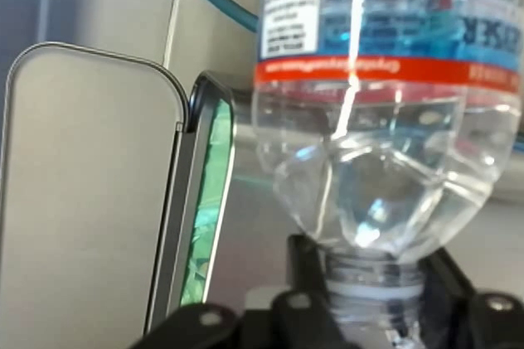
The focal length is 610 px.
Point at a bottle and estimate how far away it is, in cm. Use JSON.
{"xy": [395, 13], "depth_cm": 13.2}
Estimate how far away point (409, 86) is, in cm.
13.6
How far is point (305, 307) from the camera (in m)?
0.12
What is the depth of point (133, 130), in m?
0.36
